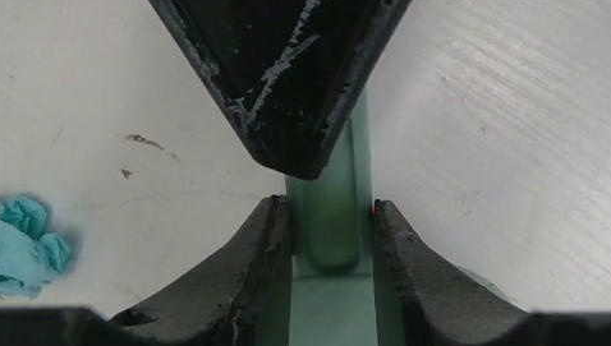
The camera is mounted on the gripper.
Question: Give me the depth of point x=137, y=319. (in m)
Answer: 0.074 meters

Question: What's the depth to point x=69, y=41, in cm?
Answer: 24.5 centimeters

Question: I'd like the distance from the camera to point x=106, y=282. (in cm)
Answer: 24.9 centimeters

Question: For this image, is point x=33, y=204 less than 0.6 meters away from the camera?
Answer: yes

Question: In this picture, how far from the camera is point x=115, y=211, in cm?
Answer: 24.5 centimeters

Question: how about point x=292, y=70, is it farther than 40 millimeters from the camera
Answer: yes

